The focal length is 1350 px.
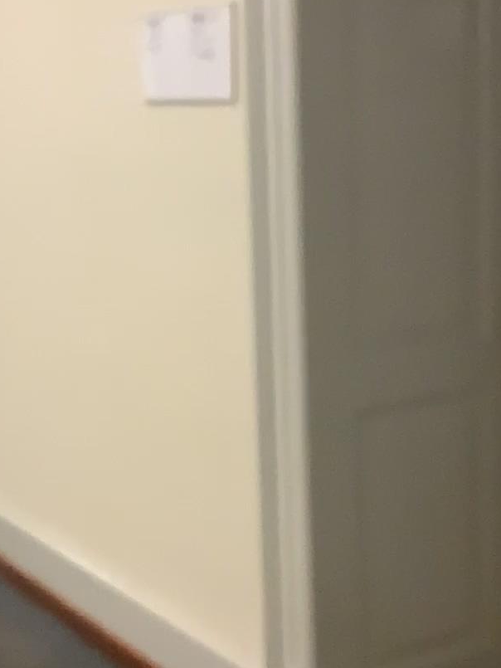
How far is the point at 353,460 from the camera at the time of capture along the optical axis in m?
2.92

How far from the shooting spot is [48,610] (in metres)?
4.10

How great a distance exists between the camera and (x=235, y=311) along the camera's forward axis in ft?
10.1

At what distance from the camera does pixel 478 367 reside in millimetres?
3125

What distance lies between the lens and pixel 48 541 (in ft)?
13.8

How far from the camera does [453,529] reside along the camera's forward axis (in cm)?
315

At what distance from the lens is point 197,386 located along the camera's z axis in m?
3.28

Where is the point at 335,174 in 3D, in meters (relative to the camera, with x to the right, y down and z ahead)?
(0.18, -0.33, 2.80)

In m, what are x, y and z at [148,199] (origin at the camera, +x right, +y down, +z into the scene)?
(-0.26, -0.34, 3.39)

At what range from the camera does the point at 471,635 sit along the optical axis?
323 centimetres

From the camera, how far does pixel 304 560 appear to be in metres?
2.91
